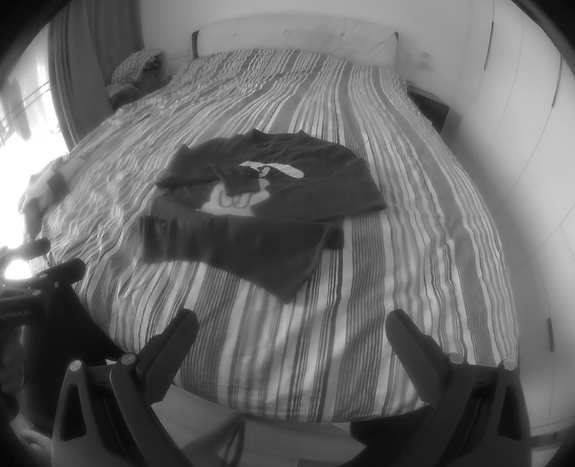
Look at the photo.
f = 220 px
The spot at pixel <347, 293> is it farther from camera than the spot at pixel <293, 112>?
no
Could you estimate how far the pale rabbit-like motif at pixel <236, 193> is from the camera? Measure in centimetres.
39.0
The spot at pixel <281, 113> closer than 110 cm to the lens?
yes
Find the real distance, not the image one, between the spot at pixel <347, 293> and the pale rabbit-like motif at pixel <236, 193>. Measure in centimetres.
25.7
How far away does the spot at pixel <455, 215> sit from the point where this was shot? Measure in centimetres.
36.9
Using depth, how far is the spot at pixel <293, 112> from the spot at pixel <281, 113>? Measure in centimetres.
3.7
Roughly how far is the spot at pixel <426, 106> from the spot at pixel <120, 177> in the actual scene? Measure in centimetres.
180.5
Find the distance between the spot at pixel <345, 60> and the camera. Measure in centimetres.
111.9
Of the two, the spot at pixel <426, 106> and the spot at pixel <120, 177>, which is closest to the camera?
spot at pixel <120, 177>
